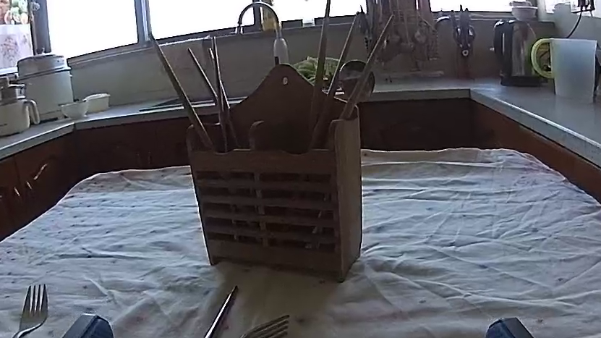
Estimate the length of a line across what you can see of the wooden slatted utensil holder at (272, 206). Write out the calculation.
Actual size: about 18.8 cm
Opposite edges: (272, 70), (276, 267)
Apparent size = sqrt((276 - 272)^2 + (267 - 70)^2) = 197 px
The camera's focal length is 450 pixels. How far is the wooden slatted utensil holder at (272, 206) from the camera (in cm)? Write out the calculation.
Distance from the camera = focal length * actual size / apparent size = 450 * 18.8 / 197 = 42.9 cm
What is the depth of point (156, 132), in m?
1.499
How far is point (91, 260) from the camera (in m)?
0.459
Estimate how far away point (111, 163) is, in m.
1.562
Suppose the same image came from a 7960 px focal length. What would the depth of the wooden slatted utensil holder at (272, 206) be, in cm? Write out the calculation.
Distance from the camera = focal length * actual size / apparent size = 7960 * 18.8 / 197 = 759.6 cm
